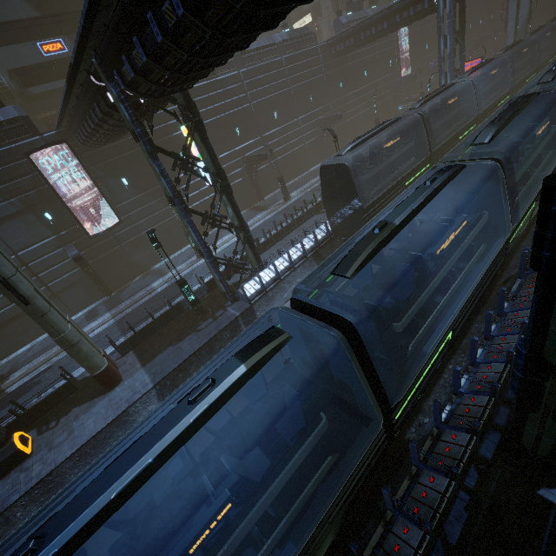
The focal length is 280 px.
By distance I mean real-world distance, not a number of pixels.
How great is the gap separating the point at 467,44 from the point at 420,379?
76.2 m

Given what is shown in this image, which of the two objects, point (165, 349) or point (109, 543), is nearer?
point (109, 543)

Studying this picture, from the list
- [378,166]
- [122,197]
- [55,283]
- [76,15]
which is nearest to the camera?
[378,166]

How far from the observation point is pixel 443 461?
6523 millimetres

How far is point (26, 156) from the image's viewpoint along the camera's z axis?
18609mm

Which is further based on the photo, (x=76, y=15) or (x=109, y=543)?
(x=76, y=15)

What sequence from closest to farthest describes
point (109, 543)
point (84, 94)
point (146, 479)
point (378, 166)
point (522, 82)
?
1. point (146, 479)
2. point (109, 543)
3. point (84, 94)
4. point (378, 166)
5. point (522, 82)

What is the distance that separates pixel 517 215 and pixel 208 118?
25434 millimetres

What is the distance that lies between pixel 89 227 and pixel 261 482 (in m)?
23.7

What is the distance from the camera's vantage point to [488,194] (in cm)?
945

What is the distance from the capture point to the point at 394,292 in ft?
23.9

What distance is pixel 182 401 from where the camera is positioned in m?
4.59

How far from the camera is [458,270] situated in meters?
10.2

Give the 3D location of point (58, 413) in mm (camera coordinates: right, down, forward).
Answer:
(-10628, 6545, 13469)

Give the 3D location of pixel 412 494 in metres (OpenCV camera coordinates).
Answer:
(3.09, 4.99, 6.40)

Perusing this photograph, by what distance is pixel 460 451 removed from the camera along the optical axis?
646 centimetres

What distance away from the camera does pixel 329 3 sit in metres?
55.5

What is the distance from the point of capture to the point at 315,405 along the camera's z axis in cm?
583

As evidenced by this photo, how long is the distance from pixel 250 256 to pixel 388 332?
10076 millimetres

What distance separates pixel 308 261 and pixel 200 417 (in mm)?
13925

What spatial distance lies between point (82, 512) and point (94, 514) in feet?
0.48

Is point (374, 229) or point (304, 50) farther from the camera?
point (304, 50)

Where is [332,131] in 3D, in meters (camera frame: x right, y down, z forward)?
(3.94, -10.63, 20.19)
